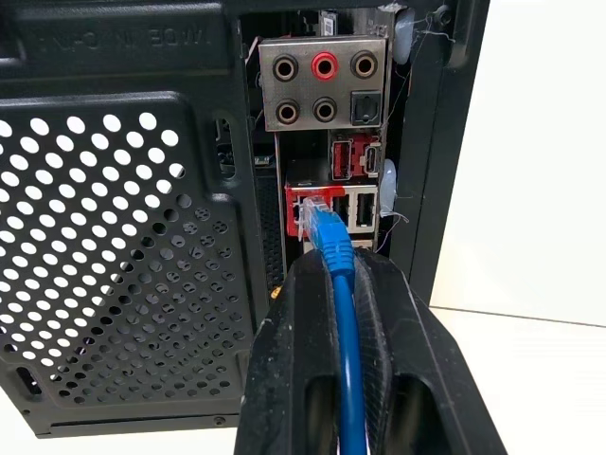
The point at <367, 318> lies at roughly 70 mm from the camera.
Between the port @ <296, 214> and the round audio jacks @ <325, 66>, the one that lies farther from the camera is the port.
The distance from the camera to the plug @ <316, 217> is 111 mm.
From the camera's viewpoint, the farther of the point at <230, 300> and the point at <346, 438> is the point at <230, 300>.
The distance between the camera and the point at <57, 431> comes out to 182 mm.
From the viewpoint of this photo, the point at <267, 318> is 71 mm away.
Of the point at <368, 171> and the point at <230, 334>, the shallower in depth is the point at <368, 171>.
